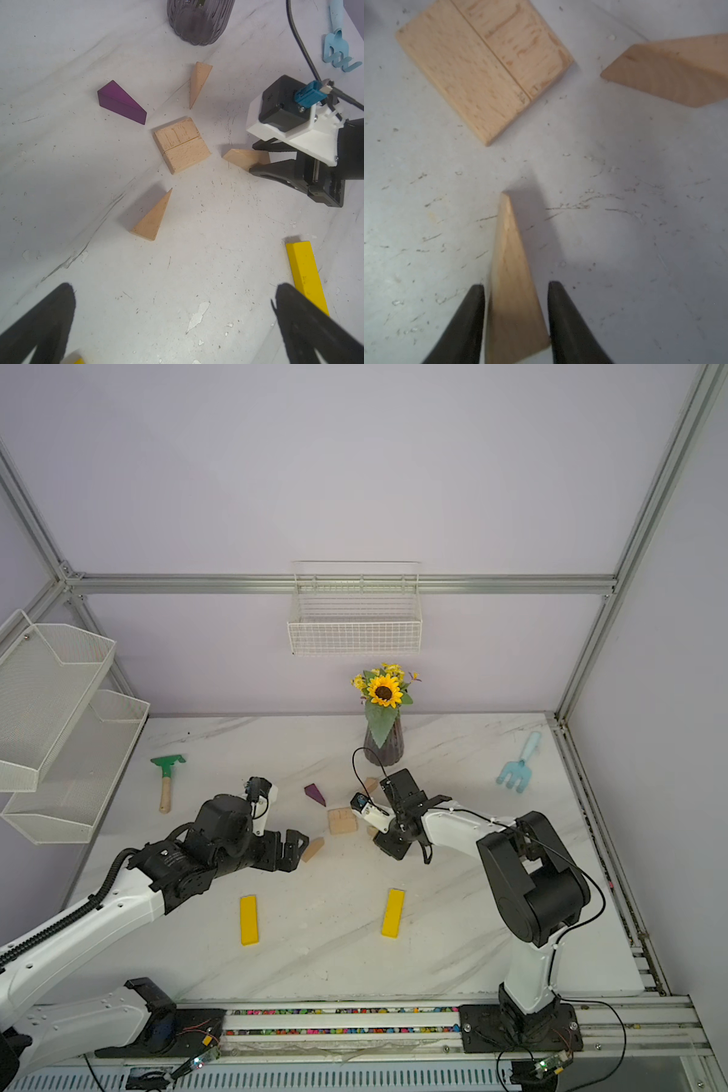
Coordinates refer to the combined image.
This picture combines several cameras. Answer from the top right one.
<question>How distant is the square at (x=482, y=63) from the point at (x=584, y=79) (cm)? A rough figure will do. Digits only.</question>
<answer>6</answer>
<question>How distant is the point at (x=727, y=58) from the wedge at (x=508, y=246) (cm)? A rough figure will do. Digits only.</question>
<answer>14</answer>
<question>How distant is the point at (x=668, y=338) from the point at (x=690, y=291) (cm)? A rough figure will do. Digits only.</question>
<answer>3</answer>
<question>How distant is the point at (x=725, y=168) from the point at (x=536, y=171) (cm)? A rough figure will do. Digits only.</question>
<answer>13</answer>
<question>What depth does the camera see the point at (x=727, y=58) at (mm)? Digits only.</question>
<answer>115</answer>
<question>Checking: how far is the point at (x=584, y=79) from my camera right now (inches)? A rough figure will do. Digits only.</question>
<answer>5</answer>
